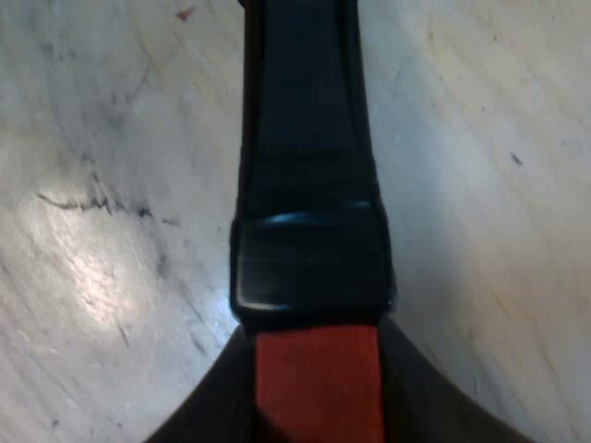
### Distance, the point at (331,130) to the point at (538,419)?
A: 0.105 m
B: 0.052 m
A: 0.105 m

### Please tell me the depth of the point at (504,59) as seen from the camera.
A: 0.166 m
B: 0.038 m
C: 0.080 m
A: 0.166 m

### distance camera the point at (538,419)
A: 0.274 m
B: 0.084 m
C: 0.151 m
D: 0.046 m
C: 0.151 m

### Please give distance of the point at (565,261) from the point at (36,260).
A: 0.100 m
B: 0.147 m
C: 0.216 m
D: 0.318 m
B: 0.147 m

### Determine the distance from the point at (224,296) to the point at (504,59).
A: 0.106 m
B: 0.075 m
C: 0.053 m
A: 0.106 m

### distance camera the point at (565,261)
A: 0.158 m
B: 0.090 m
A: 0.158 m

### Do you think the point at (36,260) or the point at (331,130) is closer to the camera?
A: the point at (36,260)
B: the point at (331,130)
B: the point at (331,130)

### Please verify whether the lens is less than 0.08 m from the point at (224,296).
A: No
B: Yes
A: No

